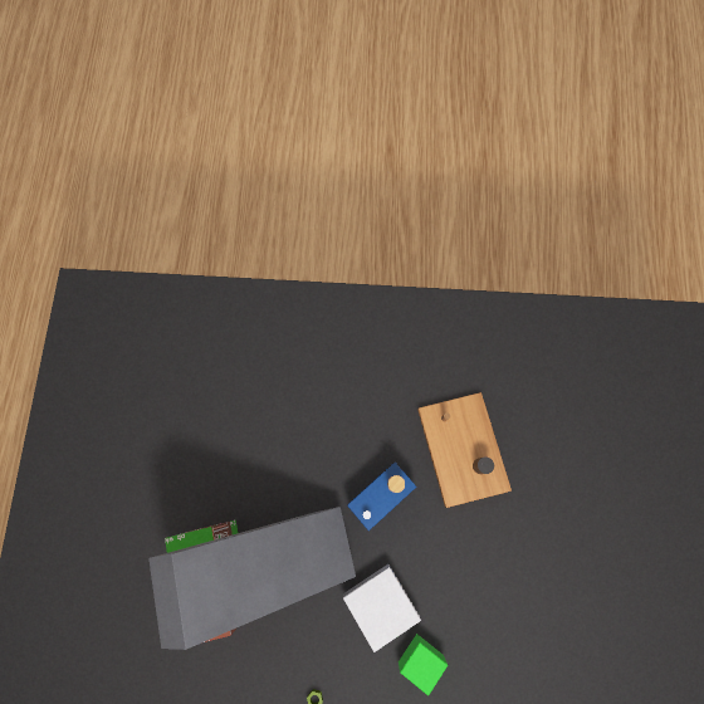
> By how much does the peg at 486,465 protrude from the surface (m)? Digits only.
0.032
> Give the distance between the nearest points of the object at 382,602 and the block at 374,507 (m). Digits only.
0.047
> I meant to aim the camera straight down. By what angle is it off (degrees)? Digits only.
14
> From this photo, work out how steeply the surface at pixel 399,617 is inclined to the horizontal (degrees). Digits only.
0
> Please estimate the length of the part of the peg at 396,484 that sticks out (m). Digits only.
0.026
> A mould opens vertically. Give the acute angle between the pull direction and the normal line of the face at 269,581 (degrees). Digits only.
47
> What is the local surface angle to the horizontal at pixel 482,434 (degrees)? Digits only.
0
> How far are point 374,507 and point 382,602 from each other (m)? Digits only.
0.106
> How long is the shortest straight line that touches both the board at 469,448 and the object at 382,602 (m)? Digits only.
0.096
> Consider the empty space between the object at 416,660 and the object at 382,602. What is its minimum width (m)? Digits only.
0.016
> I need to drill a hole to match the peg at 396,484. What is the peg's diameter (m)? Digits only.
0.019
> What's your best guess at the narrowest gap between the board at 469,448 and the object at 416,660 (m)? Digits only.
0.147
